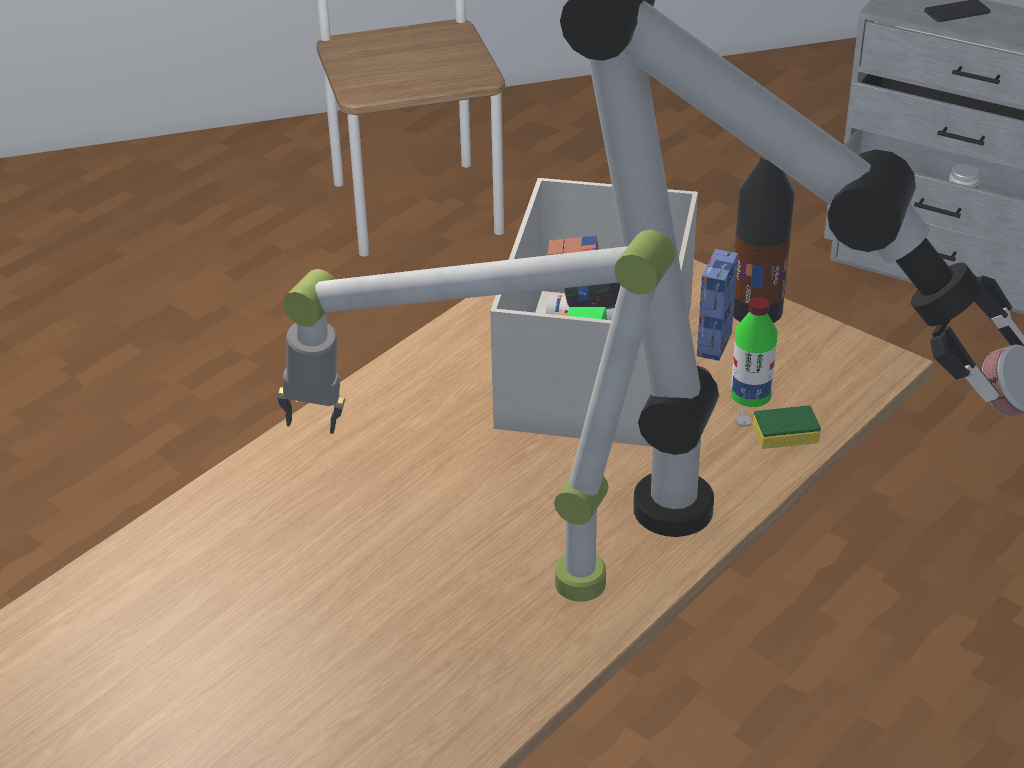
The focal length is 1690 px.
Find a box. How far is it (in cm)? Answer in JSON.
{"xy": [717, 304], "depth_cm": 264.8}
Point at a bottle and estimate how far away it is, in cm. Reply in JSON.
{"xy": [754, 356], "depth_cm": 255.8}
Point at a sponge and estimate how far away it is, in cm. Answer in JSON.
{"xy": [786, 427], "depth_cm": 253.0}
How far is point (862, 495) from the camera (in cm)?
379.3
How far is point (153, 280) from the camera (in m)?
4.517
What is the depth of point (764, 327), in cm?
254.1
